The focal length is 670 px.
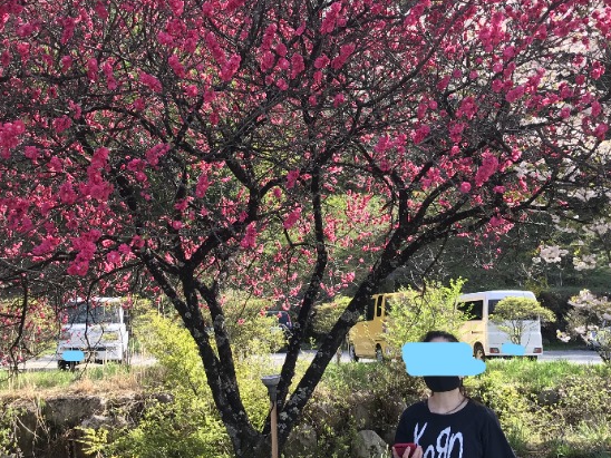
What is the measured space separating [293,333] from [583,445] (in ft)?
9.55

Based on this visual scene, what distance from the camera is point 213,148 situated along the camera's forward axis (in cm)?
415

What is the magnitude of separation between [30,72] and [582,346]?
19718mm

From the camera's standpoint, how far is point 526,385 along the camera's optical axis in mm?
8594

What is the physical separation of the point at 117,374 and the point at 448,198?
487 centimetres

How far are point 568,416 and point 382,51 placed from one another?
549cm

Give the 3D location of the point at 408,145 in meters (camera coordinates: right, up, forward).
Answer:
(0.65, 0.53, 4.26)

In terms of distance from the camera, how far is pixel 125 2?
12.6 feet

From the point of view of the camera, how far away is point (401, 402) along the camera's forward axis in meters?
8.14

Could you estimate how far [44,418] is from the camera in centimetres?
777

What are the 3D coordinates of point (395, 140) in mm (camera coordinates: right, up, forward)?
(573, 565, 4315)

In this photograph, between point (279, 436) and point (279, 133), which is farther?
point (279, 436)

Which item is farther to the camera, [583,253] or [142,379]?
[142,379]

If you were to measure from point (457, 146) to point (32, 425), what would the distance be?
6.03 m

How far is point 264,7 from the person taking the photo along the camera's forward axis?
381 centimetres

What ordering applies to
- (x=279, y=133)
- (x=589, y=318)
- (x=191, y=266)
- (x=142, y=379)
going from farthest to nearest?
(x=142, y=379), (x=589, y=318), (x=191, y=266), (x=279, y=133)

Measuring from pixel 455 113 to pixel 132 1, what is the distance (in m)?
2.14

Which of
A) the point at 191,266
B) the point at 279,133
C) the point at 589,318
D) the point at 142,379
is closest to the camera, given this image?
the point at 279,133

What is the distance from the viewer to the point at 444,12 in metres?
4.40

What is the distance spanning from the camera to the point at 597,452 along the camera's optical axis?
232 inches

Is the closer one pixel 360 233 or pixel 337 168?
pixel 337 168

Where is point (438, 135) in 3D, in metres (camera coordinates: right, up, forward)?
(0.83, 0.59, 4.23)

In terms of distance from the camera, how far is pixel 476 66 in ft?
15.2
